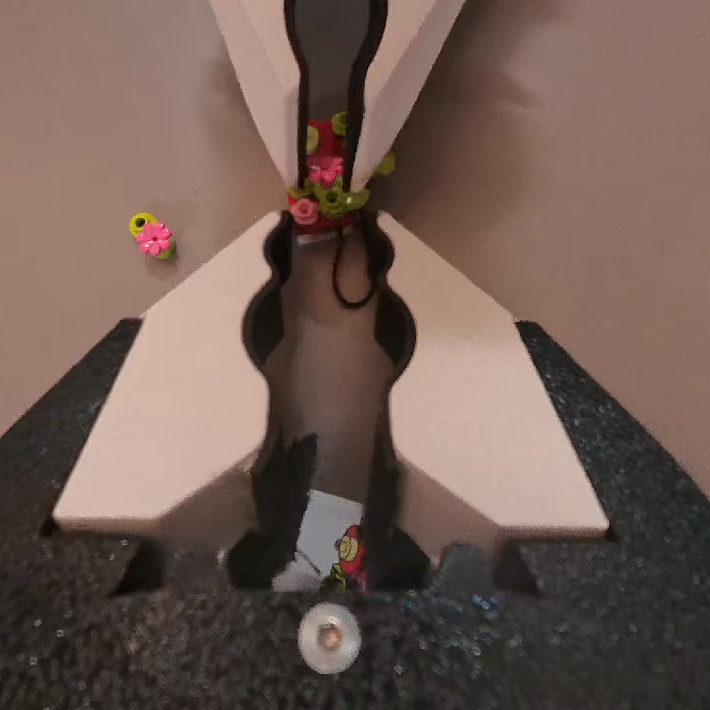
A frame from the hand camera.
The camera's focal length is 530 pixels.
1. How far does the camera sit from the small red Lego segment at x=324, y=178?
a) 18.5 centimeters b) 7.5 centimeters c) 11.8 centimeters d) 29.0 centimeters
c
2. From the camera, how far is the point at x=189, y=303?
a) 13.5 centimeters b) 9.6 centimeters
b
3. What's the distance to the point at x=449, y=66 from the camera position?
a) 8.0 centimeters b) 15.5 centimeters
b
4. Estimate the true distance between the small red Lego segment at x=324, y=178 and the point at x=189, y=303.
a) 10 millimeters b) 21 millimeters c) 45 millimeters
c
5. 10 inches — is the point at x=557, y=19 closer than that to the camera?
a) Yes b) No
a
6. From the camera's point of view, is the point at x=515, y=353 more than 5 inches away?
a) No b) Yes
a
